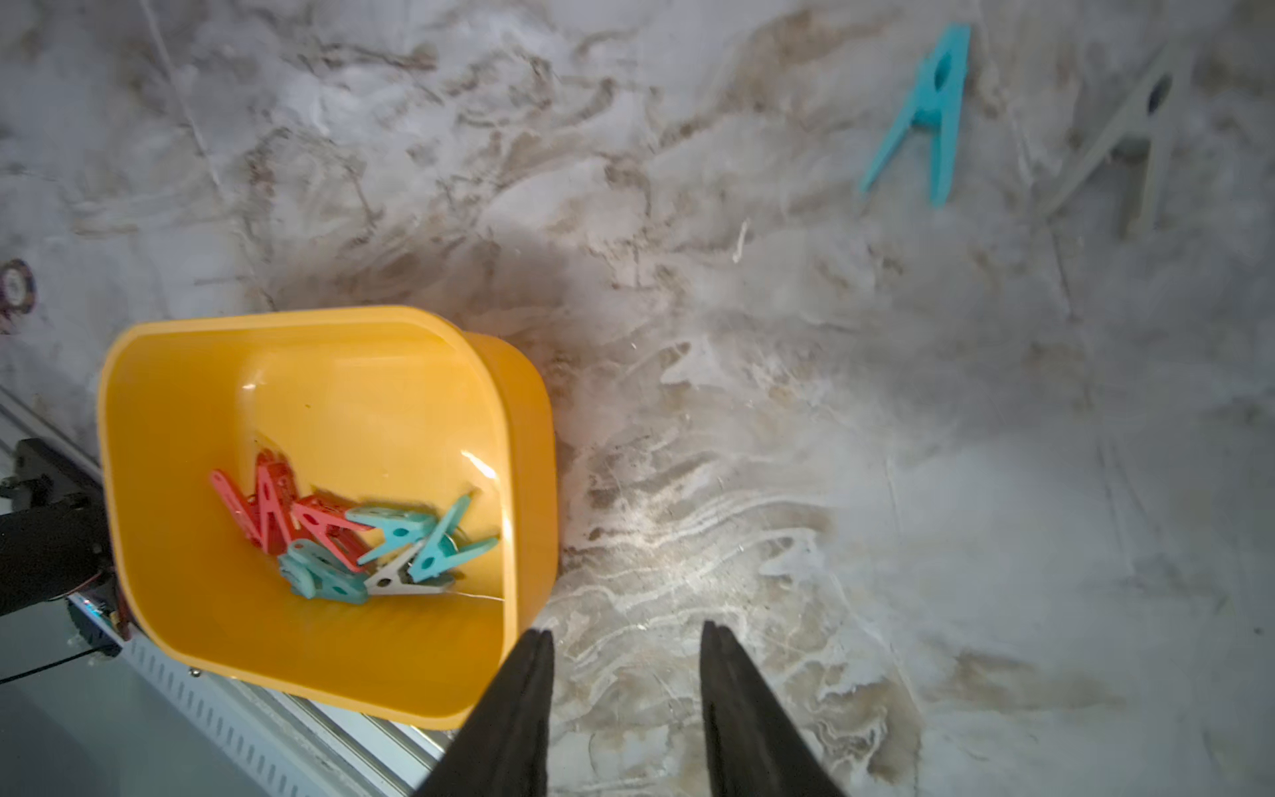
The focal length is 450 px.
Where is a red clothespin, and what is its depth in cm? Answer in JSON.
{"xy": [321, 513], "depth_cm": 26.4}
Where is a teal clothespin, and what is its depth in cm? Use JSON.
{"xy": [932, 109], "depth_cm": 16.2}
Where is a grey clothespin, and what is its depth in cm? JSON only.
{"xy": [1139, 131], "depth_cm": 14.8}
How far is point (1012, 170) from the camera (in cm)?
16.6
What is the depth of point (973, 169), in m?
0.169
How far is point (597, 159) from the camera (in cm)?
21.1
